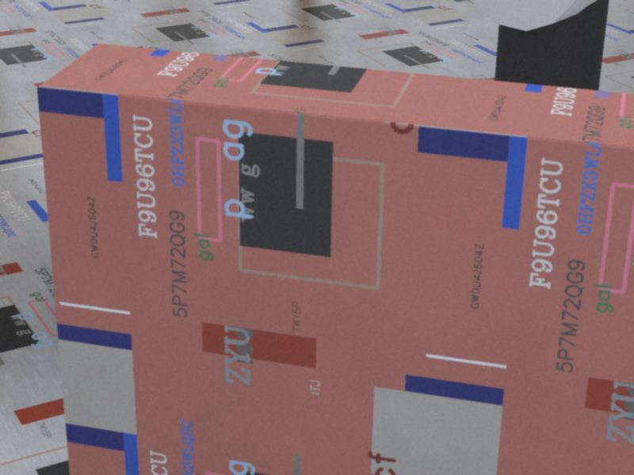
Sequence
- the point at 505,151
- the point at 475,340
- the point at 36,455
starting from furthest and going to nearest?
the point at 36,455
the point at 475,340
the point at 505,151

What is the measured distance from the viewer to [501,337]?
0.477 meters

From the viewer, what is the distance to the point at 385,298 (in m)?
0.482

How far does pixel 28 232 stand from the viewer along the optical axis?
0.840 metres

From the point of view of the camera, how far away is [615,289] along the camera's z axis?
457mm

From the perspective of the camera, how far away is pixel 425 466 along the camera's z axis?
510 millimetres

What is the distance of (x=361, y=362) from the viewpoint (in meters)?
0.497

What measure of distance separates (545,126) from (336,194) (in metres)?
0.079

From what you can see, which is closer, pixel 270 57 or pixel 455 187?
pixel 455 187

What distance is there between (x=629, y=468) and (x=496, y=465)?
0.167ft

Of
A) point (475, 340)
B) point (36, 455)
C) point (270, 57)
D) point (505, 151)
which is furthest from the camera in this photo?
point (270, 57)

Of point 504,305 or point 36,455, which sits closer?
point 504,305

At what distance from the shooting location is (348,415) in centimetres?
50.9

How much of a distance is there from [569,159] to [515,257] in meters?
0.043

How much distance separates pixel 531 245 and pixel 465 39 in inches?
31.81

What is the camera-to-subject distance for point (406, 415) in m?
0.502

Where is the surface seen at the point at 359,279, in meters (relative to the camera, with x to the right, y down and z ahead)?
(0.016, 0.016, 0.482)

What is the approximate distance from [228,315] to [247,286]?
0.052ft

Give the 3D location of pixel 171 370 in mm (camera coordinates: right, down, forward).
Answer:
(-59, 54, 521)

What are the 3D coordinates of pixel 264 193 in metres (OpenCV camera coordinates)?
(-0.020, -0.016, 0.476)

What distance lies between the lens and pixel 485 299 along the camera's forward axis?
0.472 metres

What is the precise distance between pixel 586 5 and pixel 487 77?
0.279 metres
